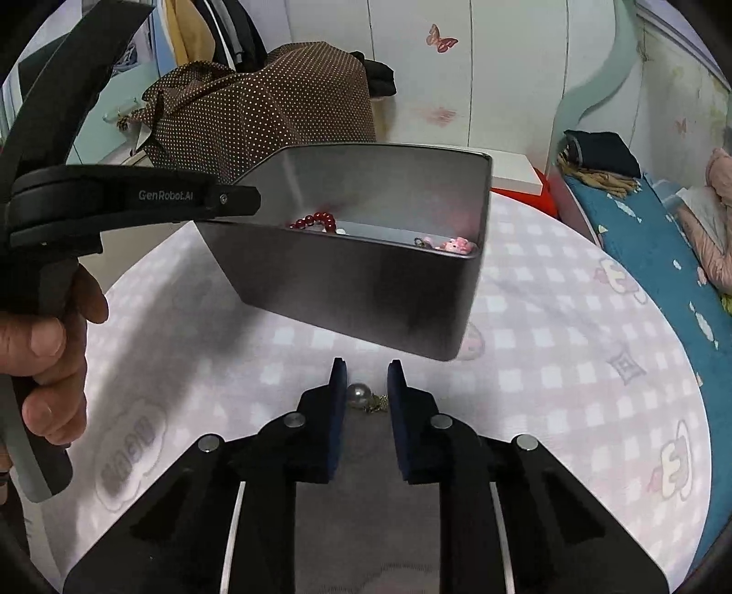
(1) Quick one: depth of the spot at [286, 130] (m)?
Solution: 0.471 m
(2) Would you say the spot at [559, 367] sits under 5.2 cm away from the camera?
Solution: No
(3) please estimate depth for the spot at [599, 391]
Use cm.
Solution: 10.5 cm
